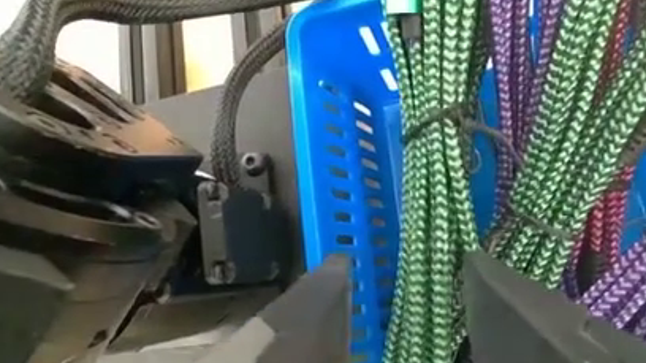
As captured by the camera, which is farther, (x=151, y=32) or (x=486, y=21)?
(x=151, y=32)

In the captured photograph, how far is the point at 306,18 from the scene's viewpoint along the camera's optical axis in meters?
0.164

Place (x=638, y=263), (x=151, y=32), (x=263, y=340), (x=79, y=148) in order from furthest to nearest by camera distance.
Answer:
1. (x=151, y=32)
2. (x=638, y=263)
3. (x=79, y=148)
4. (x=263, y=340)

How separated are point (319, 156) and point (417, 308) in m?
0.060

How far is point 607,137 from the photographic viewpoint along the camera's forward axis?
11.4 cm

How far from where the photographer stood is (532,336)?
71 millimetres

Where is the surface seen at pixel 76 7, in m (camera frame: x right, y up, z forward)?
(-0.049, 0.035, 0.107)

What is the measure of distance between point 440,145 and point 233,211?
0.234 feet

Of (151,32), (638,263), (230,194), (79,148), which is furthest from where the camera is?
(151,32)

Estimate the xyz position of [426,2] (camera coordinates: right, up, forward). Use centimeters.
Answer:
(2.4, 4.2, 11.8)

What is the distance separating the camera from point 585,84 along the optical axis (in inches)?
4.46

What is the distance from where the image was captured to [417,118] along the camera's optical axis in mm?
123

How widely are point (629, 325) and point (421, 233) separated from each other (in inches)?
2.09

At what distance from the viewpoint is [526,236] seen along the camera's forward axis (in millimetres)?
124

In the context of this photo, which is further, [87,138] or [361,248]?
[361,248]

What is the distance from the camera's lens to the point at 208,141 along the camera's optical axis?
217 mm

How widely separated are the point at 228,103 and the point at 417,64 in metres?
0.070

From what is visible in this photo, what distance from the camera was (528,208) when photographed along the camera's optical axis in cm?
12.3

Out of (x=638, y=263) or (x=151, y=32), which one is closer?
(x=638, y=263)

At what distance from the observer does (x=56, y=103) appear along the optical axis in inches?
3.57

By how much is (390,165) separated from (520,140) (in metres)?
0.080

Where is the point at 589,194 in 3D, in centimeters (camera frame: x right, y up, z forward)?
(6.4, -0.3, 11.7)

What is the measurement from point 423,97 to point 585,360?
75 mm
